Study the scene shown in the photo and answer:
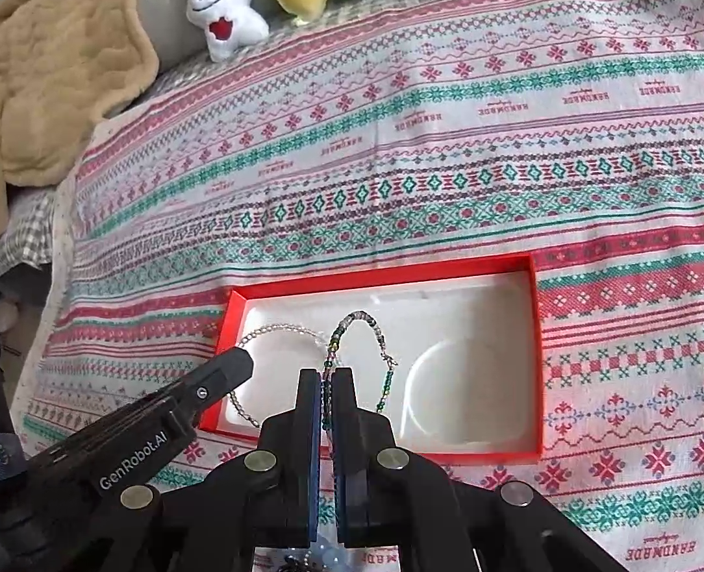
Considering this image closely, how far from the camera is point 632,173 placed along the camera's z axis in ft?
0.722

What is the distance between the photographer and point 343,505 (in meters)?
0.070

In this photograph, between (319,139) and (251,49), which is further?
(251,49)

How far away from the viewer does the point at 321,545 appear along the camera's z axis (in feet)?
0.650

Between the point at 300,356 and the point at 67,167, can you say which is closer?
the point at 300,356

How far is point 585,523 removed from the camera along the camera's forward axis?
5.56 inches

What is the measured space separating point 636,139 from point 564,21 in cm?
13.7

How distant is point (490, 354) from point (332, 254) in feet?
0.484

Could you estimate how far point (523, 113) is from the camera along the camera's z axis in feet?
0.902

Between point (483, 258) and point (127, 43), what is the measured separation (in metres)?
0.792

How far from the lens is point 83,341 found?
1.197 ft

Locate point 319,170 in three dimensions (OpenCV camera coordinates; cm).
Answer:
(-2.8, -10.1, 33.9)

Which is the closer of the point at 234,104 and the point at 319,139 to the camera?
the point at 319,139

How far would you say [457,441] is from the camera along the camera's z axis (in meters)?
0.171

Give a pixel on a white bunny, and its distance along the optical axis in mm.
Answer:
(222, 3), 483 mm

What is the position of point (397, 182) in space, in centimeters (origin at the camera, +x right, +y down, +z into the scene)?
(3.3, -7.6, 28.4)

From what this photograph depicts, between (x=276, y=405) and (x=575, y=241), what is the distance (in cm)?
20.1

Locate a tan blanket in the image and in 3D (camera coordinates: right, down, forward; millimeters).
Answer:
(60, 68), at (-670, -507, 637)

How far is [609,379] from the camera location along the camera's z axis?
0.586 feet
